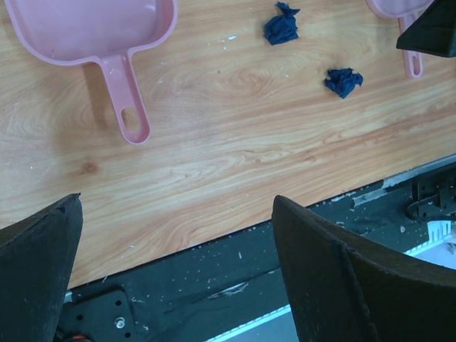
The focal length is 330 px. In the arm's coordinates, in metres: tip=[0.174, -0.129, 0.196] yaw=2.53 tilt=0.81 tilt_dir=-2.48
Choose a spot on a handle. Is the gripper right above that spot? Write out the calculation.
Handle: pixel (115, 64)
Where the gripper would land: (120, 154)
Offset right in the image ≈ -0.007 m
Offset up in the image ≈ 0.083 m
Image right, in the arm's axes = (cos(yaw), sin(yaw)) = (cos(2.53), sin(2.53)) = (-0.819, 0.574)
Image up, in the arm's axes = (-sin(yaw), cos(yaw)) = (-0.574, -0.819)
Move = offset right × image right + offset up × image up = -0.007 × (-0.819, 0.574) + 0.083 × (-0.574, -0.819) = (-0.042, -0.072) m
Goal = tip + move = (0.174, -0.129) + (-0.042, -0.072) = (0.132, -0.201) m
Distance to move = √((-0.042)² + (-0.072)²) = 0.083 m
Lined up (within 0.02 m)? 0.083 ≥ 0.02, so no
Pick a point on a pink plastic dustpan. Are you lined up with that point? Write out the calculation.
Pink plastic dustpan: pixel (90, 18)
Where the gripper would land: (120, 154)
Offset right in the image ≈ -0.026 m
Offset up in the image ≈ 0.127 m
Image right, in the arm's axes = (cos(yaw), sin(yaw)) = (cos(2.53), sin(2.53)) = (-0.819, 0.574)
Image up, in the arm's axes = (-sin(yaw), cos(yaw)) = (-0.574, -0.819)
Move = offset right × image right + offset up × image up = -0.026 × (-0.819, 0.574) + 0.127 × (-0.574, -0.819) = (-0.052, -0.119) m
Goal = tip + move = (0.174, -0.129) + (-0.052, -0.119) = (0.122, -0.248) m
Distance to move = √((-0.052)² + (-0.119)²) = 0.130 m
Lined up (within 0.02 m)? 0.130 ≥ 0.02, so no
